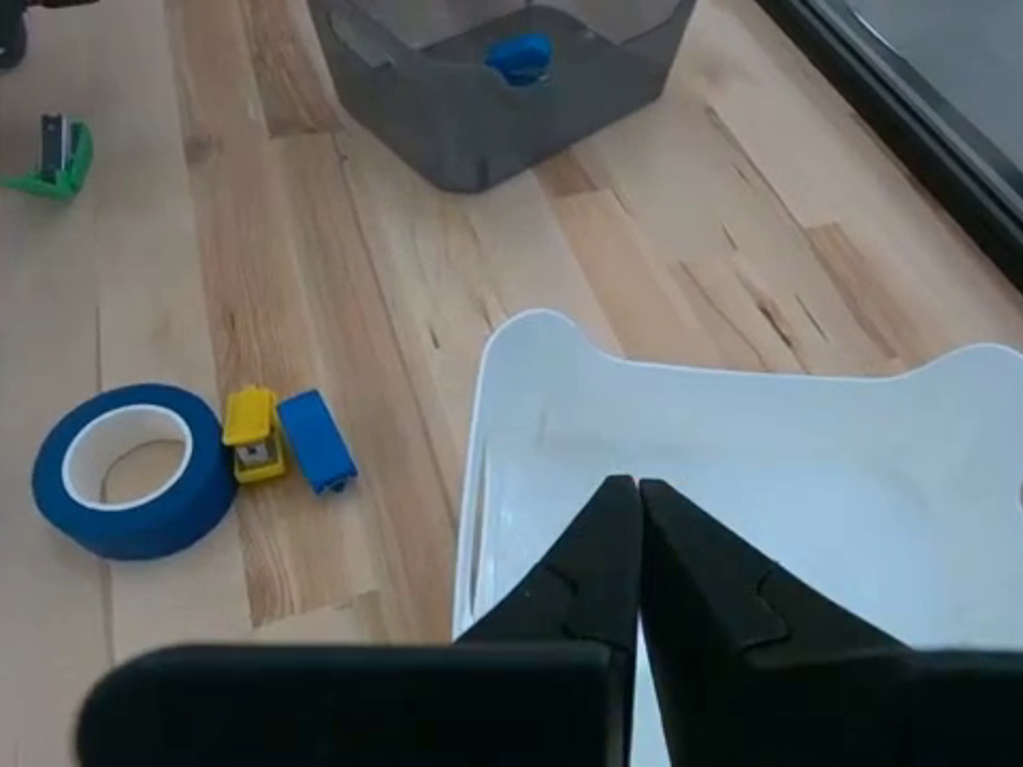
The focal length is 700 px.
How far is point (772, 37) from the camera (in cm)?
48.9
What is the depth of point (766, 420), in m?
0.279
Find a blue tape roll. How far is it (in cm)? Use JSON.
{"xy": [148, 529], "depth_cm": 23.6}
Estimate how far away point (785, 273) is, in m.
0.365
